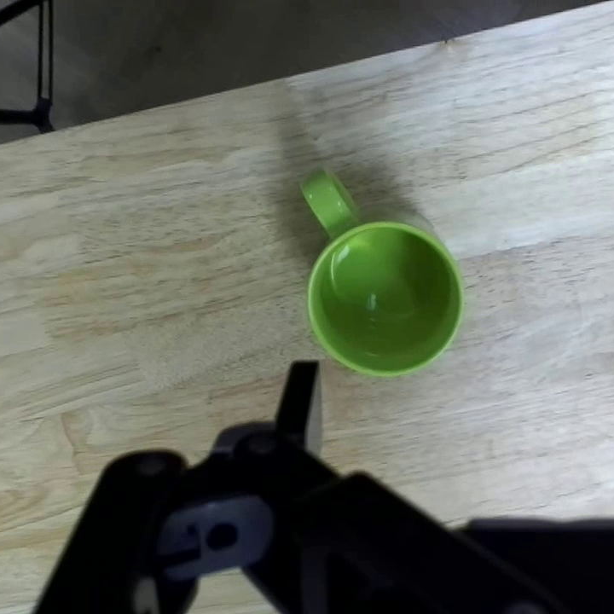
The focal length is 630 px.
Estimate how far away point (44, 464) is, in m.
0.470
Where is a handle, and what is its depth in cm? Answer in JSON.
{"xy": [327, 197], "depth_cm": 33.9}
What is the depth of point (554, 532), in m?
0.096
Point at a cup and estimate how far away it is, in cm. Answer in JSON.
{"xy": [385, 288], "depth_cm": 42.0}
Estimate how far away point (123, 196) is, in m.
0.416
